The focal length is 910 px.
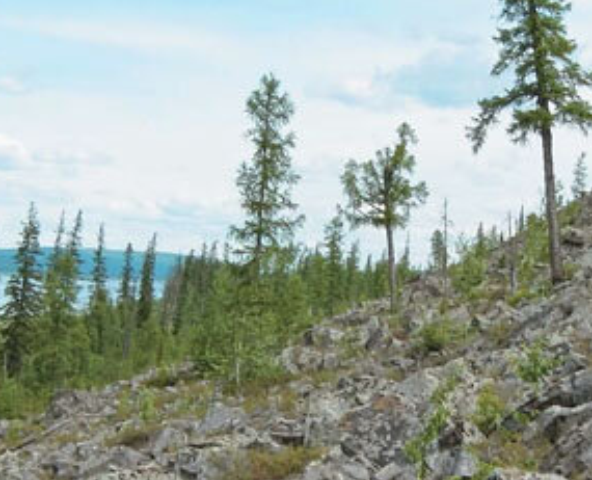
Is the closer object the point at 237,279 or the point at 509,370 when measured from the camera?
the point at 509,370

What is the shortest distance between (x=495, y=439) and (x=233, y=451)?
5.69 m

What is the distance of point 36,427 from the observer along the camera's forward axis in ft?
119

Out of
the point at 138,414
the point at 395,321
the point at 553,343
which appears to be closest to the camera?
the point at 553,343

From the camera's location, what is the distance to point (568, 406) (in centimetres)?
1277

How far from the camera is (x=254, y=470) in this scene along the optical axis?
50.3 feet

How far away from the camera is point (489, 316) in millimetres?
27297

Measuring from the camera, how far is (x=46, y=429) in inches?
1325

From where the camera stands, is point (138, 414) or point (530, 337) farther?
point (138, 414)

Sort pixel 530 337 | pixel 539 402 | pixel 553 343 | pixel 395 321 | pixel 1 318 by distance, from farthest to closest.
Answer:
1. pixel 1 318
2. pixel 395 321
3. pixel 530 337
4. pixel 553 343
5. pixel 539 402

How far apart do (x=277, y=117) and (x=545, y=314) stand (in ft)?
51.1

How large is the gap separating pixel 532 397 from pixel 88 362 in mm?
60703

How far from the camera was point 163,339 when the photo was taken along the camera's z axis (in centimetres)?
7381

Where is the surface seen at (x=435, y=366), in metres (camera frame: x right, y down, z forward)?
(3.41, 3.12, 22.04)

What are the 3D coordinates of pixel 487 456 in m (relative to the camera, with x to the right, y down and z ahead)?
(2.52, 2.86, 11.79)

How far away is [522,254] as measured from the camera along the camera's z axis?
43049mm

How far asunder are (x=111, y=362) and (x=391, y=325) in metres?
42.4

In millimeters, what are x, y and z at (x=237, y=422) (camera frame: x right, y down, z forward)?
(-1341, 4276, 21122)

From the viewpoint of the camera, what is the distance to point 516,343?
67.0ft

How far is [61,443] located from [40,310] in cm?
4144

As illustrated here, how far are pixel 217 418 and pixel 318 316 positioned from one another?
39772mm

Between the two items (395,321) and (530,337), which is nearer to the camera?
(530,337)

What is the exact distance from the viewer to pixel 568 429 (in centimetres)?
1173
